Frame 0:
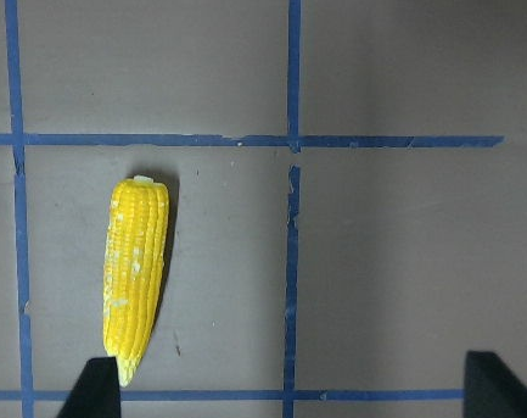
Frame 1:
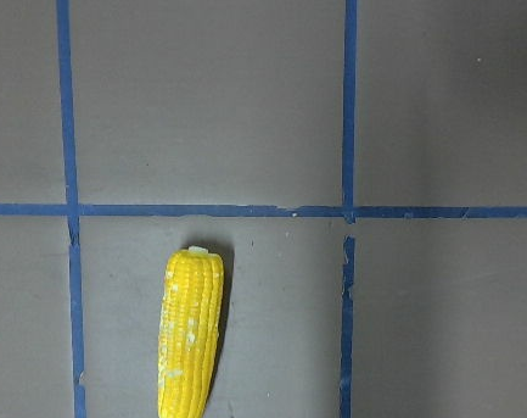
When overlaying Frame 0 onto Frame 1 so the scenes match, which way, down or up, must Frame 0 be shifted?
Down.
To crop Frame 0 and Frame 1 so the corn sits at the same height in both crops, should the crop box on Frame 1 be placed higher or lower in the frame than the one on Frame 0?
Lower.
